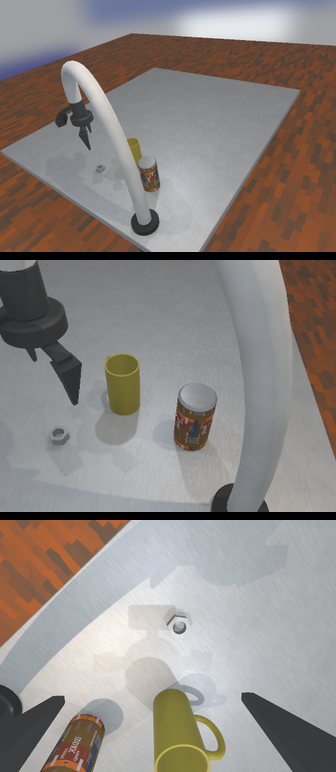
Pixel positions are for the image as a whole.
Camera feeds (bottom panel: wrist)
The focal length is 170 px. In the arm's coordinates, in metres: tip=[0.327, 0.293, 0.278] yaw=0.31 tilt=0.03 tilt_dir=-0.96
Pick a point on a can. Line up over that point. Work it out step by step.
Can: pixel (77, 745)
Going straight down, the gripper lands at: (151, 629)
Gap right in the image ≈ -0.108 m
Gap up in the image ≈ -0.152 m
Image right, in the arm's axes = (cos(yaw), sin(yaw)) = (cos(0.31), sin(0.31)) = (0.952, 0.305)
Image up, in the arm's axes = (-sin(yaw), cos(yaw)) = (-0.305, 0.952)
Move = gap right · image right + gap up · image up = -0.108 · (0.952, 0.305) + (-0.152) · (-0.305, 0.952) = (-0.056, -0.178) m
Target = tip + move = (0.327, 0.293) + (-0.056, -0.178) = (0.271, 0.115) m
Length of the move = √((-0.056)² + (-0.178)²) = 0.187 m
Lined up before the move (within 0.02 m)? 0.187 ≥ 0.02, so no
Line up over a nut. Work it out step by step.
Nut: pixel (183, 631)
Going straight down, the gripper lands at: (151, 629)
Gap right in the image ≈ 0.050 m
Gap up in the image ≈ -0.002 m
Image right, in the arm's axes = (cos(yaw), sin(yaw)) = (cos(0.31), sin(0.31)) = (0.952, 0.305)
Image up, in the arm's axes = (-sin(yaw), cos(yaw)) = (-0.305, 0.952)
Move = gap right · image right + gap up · image up = 0.050 · (0.952, 0.305) + (-0.002) · (-0.305, 0.952) = (0.048, 0.013) m
Target = tip + move = (0.327, 0.293) + (0.048, 0.013) = (0.375, 0.306) m
Length of the move = √(0.048² + 0.013²) = 0.050 m
Lined up before the move (within 0.02 m)? 0.050 ≥ 0.02, so no
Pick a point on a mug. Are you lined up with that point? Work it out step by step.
Mug: pixel (180, 733)
Going straight down, the gripper lands at: (151, 629)
Gap right in the image ≈ 0.033 m
Gap up in the image ≈ -0.108 m
Image right, in the arm's axes = (cos(yaw), sin(yaw)) = (cos(0.31), sin(0.31)) = (0.952, 0.305)
Image up, in the arm's axes = (-sin(yaw), cos(yaw)) = (-0.305, 0.952)
Move = gap right · image right + gap up · image up = 0.033 · (0.952, 0.305) + (-0.108) · (-0.305, 0.952) = (0.064, -0.093) m
Target = tip + move = (0.327, 0.293) + (0.064, -0.093) = (0.391, 0.200) m
Length of the move = √(0.064² + (-0.093)²) = 0.113 m
Lined up (within 0.02 m)? 0.113 ≥ 0.02, so no
